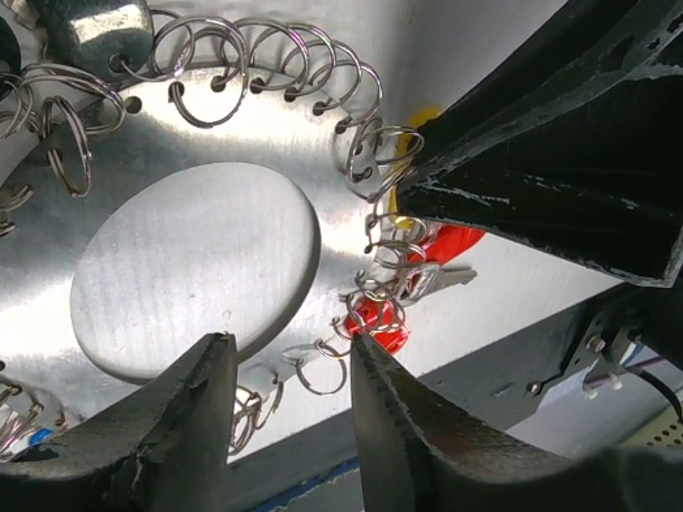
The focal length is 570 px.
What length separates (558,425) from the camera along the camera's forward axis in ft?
1.796

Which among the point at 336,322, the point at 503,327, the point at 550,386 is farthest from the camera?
the point at 550,386

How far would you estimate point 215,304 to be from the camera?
0.657ft

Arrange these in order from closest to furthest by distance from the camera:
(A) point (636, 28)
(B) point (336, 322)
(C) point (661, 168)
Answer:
(A) point (636, 28), (C) point (661, 168), (B) point (336, 322)

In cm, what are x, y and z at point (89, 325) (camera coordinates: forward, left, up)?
(17.3, 8.0, -2.2)

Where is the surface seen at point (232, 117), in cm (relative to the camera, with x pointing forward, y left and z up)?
(16.6, 3.2, 4.0)

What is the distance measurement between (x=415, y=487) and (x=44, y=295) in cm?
13.2

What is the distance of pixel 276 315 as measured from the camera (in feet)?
0.731

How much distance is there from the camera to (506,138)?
161mm

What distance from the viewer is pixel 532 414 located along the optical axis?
475mm

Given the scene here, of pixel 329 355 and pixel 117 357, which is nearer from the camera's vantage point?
pixel 117 357

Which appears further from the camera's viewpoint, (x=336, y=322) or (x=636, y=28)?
(x=336, y=322)

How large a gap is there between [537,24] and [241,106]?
12.5 cm

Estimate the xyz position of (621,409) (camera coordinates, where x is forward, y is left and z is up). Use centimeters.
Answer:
(66.0, -31.3, -17.4)

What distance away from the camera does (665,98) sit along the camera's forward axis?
14.0 centimetres

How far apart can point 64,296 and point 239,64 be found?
8.5 centimetres

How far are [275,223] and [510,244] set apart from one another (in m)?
0.149

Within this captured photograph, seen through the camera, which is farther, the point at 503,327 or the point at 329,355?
the point at 503,327

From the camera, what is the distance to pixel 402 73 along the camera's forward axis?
195 mm

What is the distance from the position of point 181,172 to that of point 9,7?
0.199 ft

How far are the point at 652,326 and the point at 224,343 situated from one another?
41.1 cm

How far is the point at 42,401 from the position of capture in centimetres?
17.6

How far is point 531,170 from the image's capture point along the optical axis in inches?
6.59
